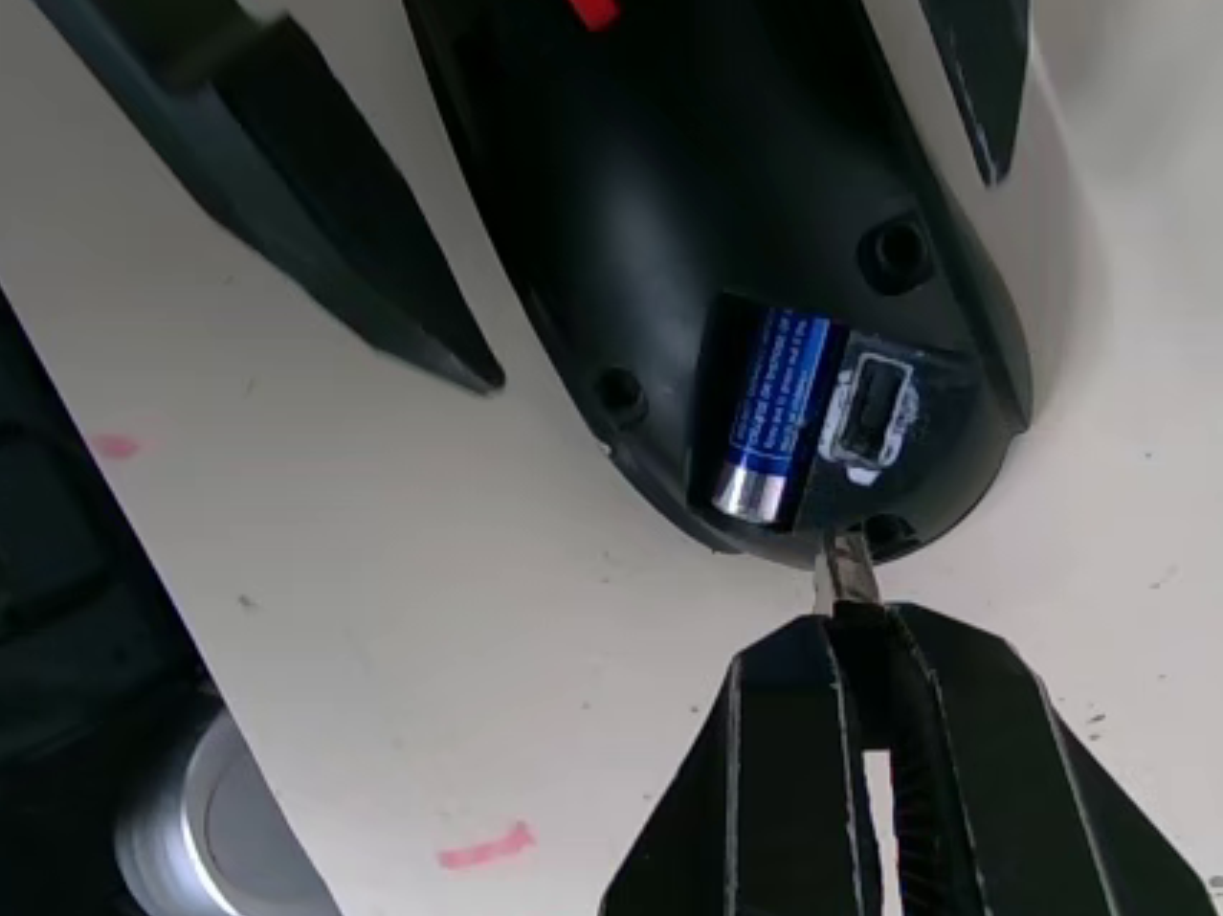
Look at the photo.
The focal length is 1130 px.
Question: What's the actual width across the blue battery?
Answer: 1.1 centimetres.

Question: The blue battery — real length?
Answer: 2.8 centimetres.

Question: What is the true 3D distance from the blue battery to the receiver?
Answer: 2.6 centimetres.

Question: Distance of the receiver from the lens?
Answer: 13.4 centimetres.

